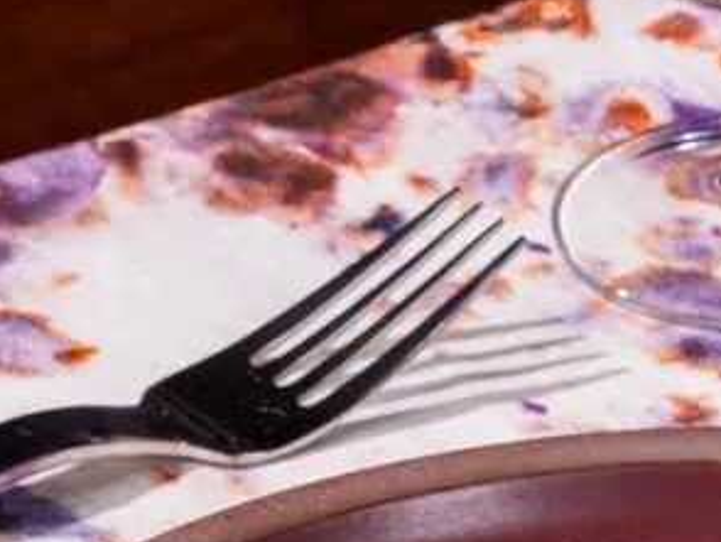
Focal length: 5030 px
Prompt: the depth at the fork tine at (342, 278)? Tell me briefly.
Response: Close to 778 mm.

Prompt: the depth at point (410, 425)? Tell me briefly.
Response: Close to 758 mm.

Prompt: the depth at point (366, 207)? Tell me briefly.
Response: Close to 806 mm.

Prompt: the depth at point (123, 435)? Tell me briefly.
Response: Close to 744 mm.

Prompt: the depth at point (570, 347)? Tell me briefly.
Response: Close to 775 mm.

Prompt: I'd like to know the distance between the fork tine at (342, 278) and point (366, 207). Tell me briefly.
Response: About 31 mm apart.

